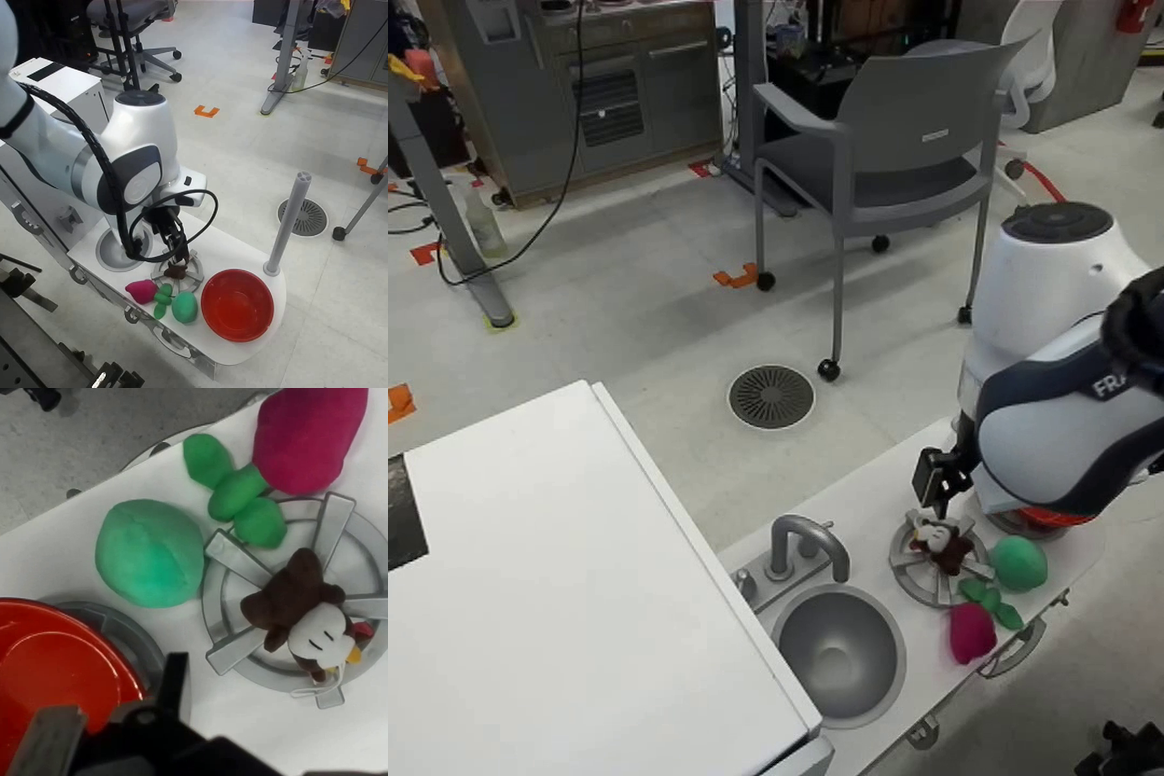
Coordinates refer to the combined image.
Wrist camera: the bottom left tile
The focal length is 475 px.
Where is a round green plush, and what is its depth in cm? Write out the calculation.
Location: (151, 555)
Endpoints: (95, 548), (204, 559)
Size in the image = √((204 − 95)² + (559 − 548)²) = 110 px
Real size ≈ 6.6 cm
Depth = focal length × real size / size in the image = 475 × 6.6 / 110 = 28.5 cm
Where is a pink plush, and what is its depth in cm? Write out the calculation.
Location: (307, 438)
Endpoints: (254, 440), (352, 440)
Size in the image = 352 − 254 = 98 px
Real size ≈ 5.7 cm
Depth = focal length × real size / size in the image = 475 × 5.7 / 98 = 27.6 cm
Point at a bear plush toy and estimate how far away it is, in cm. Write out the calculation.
Location: (291, 600)
Endpoints: (272, 577), (340, 667)
Size in the image = √((340 − 272)² + (667 − 577)²) = 113 px
Real size ≈ 6.8 cm
Depth = focal length × real size / size in the image = 475 × 6.8 / 113 = 28.6 cm
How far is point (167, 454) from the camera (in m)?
0.319
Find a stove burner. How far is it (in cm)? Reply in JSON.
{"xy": [384, 608], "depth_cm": 30.2}
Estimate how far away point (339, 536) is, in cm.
29.3
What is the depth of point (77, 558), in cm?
34.4
